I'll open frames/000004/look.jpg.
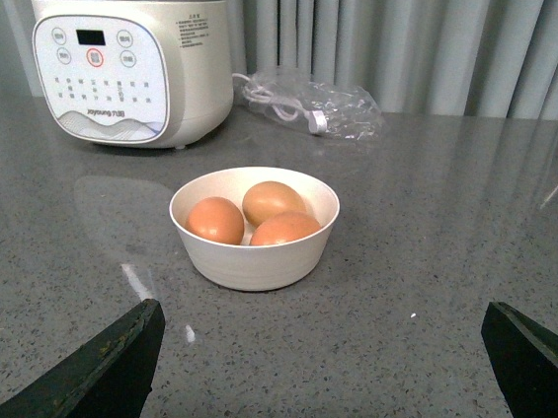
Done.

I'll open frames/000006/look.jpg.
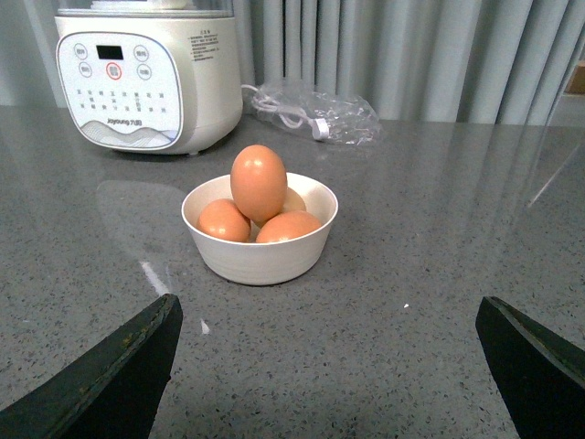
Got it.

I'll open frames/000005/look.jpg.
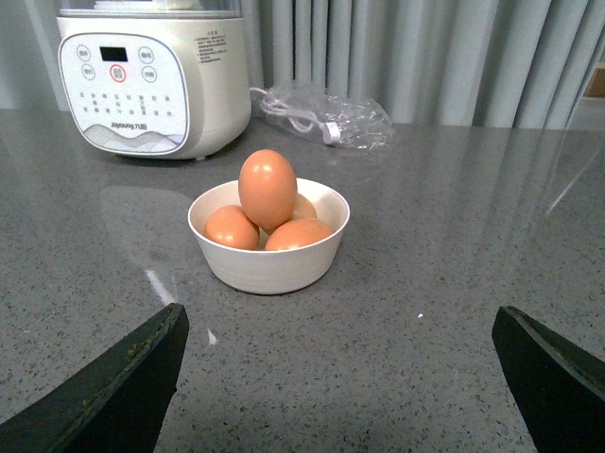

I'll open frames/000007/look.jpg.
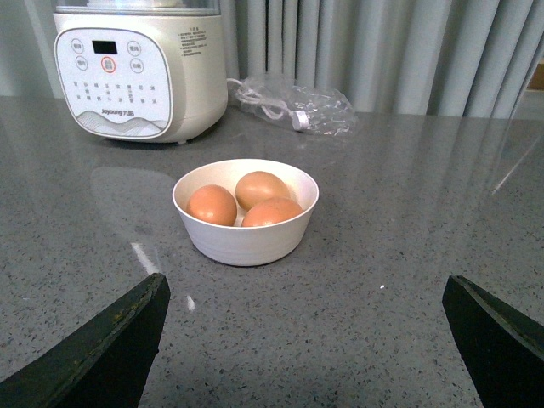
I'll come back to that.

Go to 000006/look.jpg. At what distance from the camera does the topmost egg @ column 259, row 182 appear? Maybe 10.3 inches.
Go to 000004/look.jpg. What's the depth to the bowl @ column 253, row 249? About 9.2 inches from the camera.
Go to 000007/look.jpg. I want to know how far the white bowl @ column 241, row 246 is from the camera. Its depth is about 9.7 inches.
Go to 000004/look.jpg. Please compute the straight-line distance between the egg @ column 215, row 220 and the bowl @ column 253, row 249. Estimated: 2.1 inches.
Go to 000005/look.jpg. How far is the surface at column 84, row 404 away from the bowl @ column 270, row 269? Just about 7.3 inches.
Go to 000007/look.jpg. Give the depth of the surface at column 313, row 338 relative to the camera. 8.3 inches.
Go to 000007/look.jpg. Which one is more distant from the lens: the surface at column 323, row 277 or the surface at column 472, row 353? The more distant is the surface at column 323, row 277.
